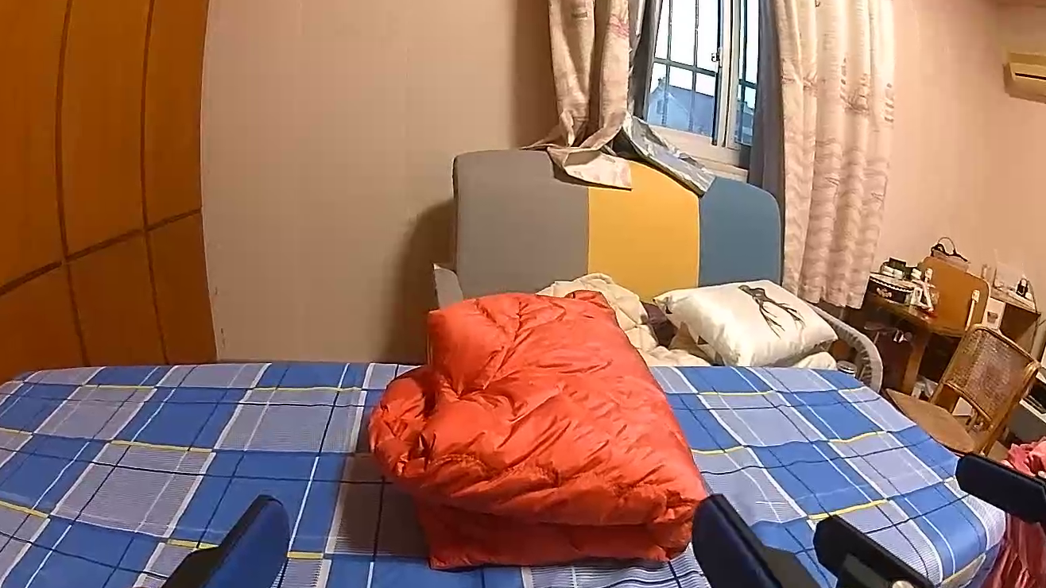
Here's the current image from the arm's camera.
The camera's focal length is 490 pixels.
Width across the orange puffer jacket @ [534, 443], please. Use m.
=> approximately 0.280 metres
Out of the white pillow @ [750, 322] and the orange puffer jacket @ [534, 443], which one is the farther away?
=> the white pillow
